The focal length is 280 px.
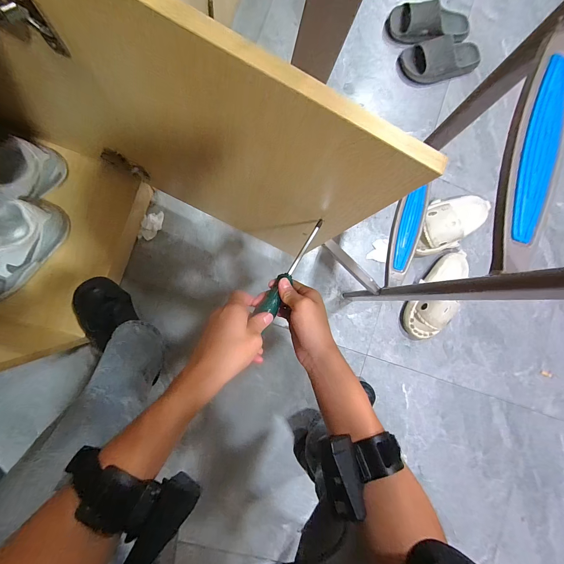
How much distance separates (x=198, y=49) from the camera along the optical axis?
0.696 ft

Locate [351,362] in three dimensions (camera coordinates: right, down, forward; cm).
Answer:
(20.1, 23.1, 81.1)

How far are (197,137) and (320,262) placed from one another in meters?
0.520

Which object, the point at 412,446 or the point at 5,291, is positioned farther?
the point at 412,446

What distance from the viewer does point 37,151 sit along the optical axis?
0.526 m

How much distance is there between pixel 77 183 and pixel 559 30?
810 millimetres

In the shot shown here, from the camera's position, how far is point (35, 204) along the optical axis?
0.543m

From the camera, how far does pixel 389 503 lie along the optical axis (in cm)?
27.4

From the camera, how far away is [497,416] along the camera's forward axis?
849 millimetres

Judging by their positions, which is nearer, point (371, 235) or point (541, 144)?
point (541, 144)

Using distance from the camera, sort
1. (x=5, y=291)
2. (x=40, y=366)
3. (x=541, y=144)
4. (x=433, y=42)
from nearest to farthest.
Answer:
(x=541, y=144) < (x=5, y=291) < (x=40, y=366) < (x=433, y=42)

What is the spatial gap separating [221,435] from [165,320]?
33.6cm

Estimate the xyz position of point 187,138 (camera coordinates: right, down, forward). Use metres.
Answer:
(-0.119, -0.180, 0.355)

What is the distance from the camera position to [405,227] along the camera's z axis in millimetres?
566

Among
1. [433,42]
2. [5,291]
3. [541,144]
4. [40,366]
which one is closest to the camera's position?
[541,144]

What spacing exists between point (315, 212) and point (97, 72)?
29.7 cm

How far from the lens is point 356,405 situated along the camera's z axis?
314 mm

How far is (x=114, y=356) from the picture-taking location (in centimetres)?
44.5

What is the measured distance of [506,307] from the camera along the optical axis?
87.8 centimetres

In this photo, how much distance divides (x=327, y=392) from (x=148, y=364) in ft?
1.158

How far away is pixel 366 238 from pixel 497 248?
53.7 centimetres

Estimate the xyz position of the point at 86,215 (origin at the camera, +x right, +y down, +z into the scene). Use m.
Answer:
(-0.426, -0.146, 0.615)
